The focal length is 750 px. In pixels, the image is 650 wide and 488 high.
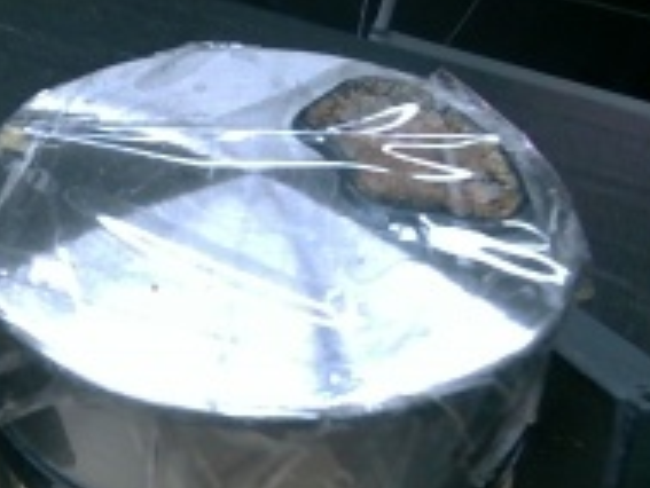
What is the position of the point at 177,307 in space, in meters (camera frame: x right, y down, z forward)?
(-0.013, 0.005, 0.063)

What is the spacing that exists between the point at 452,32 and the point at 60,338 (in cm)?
187.1

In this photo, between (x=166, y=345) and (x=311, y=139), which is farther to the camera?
(x=311, y=139)

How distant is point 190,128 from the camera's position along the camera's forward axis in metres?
0.080

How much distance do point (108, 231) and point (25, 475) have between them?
0.025 m

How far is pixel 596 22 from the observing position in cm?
174.8

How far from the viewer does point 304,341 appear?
0.063 metres

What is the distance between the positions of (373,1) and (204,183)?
6.126ft

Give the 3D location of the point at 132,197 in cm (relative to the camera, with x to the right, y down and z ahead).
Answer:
(-1.9, -0.5, 7.1)

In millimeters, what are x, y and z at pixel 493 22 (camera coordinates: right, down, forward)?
(362, -497, 1808)

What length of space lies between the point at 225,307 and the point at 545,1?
72.16 inches

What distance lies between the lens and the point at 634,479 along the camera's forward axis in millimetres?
75

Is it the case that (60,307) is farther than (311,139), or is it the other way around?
(311,139)

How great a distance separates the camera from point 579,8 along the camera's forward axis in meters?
1.747

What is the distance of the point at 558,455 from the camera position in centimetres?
8.3

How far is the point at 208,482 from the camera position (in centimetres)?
5.9

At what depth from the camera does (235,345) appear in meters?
0.061

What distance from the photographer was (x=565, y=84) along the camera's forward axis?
1.831m

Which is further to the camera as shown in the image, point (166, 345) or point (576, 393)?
point (576, 393)

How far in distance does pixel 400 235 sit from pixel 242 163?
0.017 m
